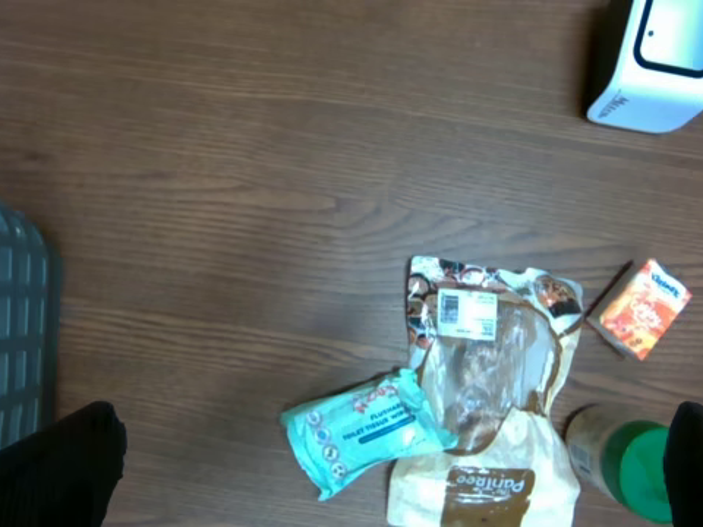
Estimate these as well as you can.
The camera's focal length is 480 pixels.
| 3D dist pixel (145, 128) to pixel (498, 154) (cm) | 31.9 |
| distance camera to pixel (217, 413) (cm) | 40.2 |
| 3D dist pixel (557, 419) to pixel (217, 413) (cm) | 29.4 |
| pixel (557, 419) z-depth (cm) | 41.2 |
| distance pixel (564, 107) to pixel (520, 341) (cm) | 22.7 |
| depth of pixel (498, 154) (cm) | 43.5 |
